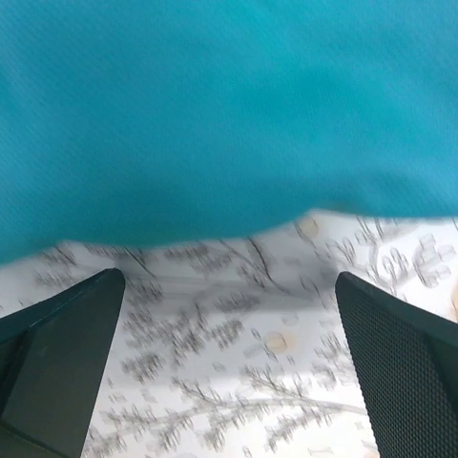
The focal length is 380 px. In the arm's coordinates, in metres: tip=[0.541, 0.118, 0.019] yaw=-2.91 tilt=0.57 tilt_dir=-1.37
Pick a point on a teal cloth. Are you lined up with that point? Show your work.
Teal cloth: at (138, 123)
Spot straight below the gripper: (226, 275)
Error right in the picture: about -0.028 m
Error up in the picture: about 0.059 m
Picture right, in the arm's axes = (cos(yaw), sin(yaw)) = (cos(-2.91), sin(-2.91)) = (-0.973, -0.230)
Picture up, in the arm's axes = (-sin(yaw), cos(yaw)) = (0.230, -0.973)
Move = error right * picture right + error up * picture up = -0.028 * (-0.973, -0.230) + 0.059 * (0.230, -0.973) = (0.041, -0.051) m
Target = tip + move = (0.541, 0.118) + (0.041, -0.051) = (0.582, 0.067) m
Distance to move = sqrt(0.041^2 + (-0.051)^2) = 0.065 m
Lined up (within 0.02 m)? 0.065 >= 0.02, so no
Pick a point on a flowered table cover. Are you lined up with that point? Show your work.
Flowered table cover: at (230, 366)
Spot straight below the gripper: (226, 275)
Error right in the picture: about 0.001 m
Error up in the picture: about -0.047 m
Picture right, in the arm's axes = (cos(yaw), sin(yaw)) = (cos(-2.91), sin(-2.91)) = (-0.973, -0.230)
Picture up, in the arm's axes = (-sin(yaw), cos(yaw)) = (0.230, -0.973)
Move = error right * picture right + error up * picture up = 0.001 * (-0.973, -0.230) + (-0.047) * (0.230, -0.973) = (-0.012, 0.046) m
Target = tip + move = (0.541, 0.118) + (-0.012, 0.046) = (0.529, 0.164) m
Distance to move = sqrt((-0.012)^2 + 0.046^2) = 0.048 m
Lined up (within 0.02 m)? 0.048 >= 0.02, so no
